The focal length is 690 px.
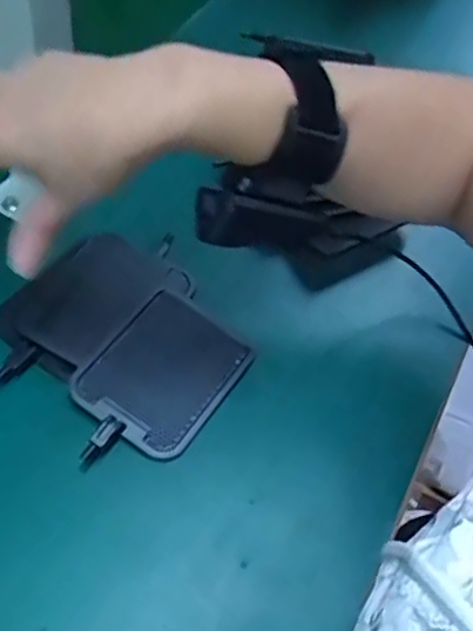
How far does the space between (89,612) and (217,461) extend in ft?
0.352

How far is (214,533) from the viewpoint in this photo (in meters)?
0.375

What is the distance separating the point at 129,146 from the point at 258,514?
0.685ft

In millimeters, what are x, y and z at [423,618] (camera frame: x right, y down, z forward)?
(58, 95, 211)

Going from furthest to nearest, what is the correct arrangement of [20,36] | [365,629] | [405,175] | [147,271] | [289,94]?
[147,271]
[20,36]
[405,175]
[289,94]
[365,629]

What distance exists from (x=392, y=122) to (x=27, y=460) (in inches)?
10.57

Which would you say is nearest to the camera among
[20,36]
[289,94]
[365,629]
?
[365,629]

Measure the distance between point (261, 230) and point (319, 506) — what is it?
160 mm

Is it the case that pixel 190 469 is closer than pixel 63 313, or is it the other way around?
pixel 190 469

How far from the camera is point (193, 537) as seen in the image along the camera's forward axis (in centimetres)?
37.2

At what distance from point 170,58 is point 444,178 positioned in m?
0.148

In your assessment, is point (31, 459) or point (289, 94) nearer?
point (289, 94)

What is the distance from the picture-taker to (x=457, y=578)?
0.700 feet

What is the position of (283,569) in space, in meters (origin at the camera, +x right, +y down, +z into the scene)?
(0.025, 0.138, 0.366)

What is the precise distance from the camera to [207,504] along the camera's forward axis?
383mm

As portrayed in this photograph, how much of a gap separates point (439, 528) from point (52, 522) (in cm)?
21.4

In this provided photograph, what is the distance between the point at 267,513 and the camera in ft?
1.258

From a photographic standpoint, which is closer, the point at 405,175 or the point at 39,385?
the point at 405,175

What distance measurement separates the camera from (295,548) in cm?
37.3

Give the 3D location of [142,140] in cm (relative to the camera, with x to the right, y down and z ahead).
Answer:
(-4.2, -7.9, 31.5)

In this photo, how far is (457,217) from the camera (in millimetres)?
366

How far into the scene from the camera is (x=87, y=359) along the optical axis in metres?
0.420

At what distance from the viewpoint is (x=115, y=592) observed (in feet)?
1.147
